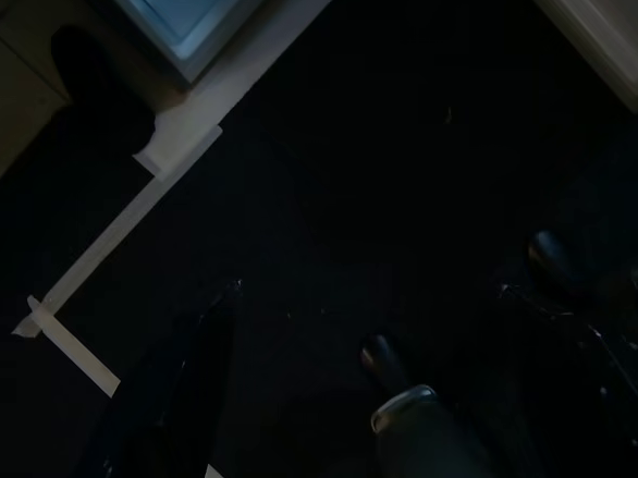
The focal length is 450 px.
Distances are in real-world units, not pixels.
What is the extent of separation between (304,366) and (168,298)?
23.8 centimetres

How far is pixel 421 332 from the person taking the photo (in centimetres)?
68.9

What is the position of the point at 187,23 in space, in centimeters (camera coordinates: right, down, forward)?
(-17.4, -28.7, 60.0)

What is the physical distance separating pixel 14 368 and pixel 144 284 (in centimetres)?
24.6

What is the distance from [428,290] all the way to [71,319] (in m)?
0.564

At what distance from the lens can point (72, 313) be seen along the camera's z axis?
2.336 ft

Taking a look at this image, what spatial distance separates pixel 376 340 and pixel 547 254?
0.978 feet

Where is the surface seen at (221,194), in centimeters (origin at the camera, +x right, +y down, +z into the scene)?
(-15.3, -7.0, 70.8)

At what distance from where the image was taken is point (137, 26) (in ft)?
1.726

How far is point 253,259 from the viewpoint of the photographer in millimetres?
703

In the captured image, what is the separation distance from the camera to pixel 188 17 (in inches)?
23.47

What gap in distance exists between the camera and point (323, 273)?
698 millimetres

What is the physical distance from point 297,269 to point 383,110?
0.936 feet

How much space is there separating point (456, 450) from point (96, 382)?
2.061 feet

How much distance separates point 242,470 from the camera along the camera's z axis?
694mm

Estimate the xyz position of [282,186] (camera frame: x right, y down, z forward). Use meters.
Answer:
(-0.057, -0.082, 0.705)

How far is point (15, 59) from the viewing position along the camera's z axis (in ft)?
2.431

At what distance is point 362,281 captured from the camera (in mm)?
696
